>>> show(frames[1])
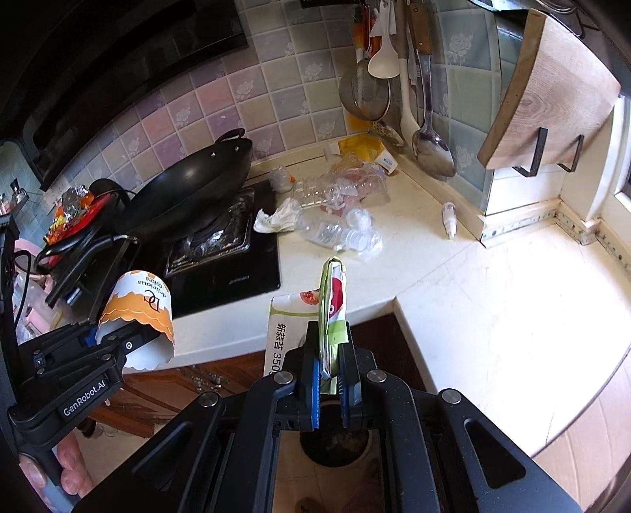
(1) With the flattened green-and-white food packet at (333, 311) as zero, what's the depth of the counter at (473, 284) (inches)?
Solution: 8.5
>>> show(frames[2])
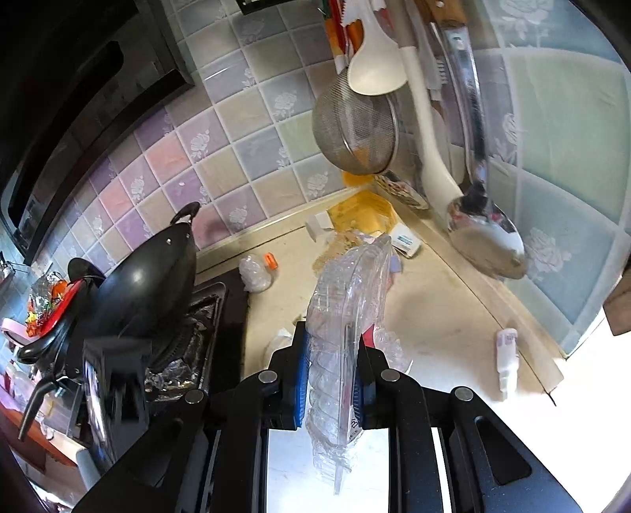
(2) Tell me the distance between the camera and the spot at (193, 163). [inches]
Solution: 18.8
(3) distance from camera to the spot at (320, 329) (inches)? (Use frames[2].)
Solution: 4.3
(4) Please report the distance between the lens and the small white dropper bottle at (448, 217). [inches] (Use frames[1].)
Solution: 15.8
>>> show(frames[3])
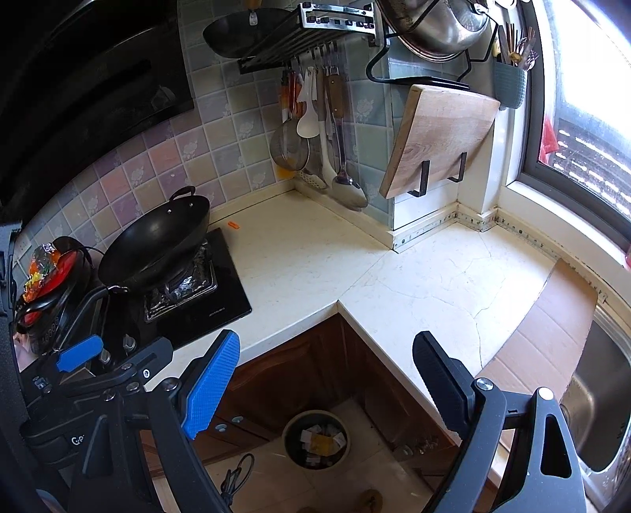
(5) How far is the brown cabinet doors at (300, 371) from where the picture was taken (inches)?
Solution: 25.3
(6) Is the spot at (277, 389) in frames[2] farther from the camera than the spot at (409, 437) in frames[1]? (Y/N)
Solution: Y
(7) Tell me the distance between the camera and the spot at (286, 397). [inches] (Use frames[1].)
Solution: 2.9
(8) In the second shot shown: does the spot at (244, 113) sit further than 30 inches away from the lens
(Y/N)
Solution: N
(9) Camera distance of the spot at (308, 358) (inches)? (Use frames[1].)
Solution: 3.6
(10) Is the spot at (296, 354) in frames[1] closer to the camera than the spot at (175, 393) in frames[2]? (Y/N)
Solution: Y
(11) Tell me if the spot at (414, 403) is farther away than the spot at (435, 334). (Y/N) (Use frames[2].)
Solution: N
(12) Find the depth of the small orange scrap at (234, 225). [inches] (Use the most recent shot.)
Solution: 33.5
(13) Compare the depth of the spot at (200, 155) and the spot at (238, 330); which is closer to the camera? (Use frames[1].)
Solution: spot at (238, 330)
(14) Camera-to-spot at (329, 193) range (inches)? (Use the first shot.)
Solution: 19.1
